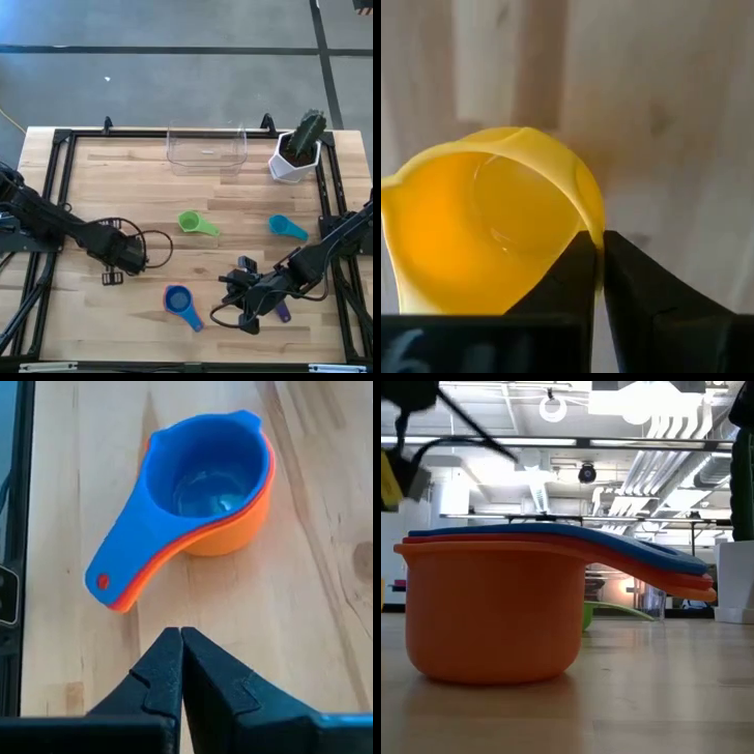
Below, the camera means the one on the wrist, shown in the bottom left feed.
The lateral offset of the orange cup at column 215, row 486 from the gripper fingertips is 3 centimetres right.
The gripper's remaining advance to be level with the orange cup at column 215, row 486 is 16 centimetres.
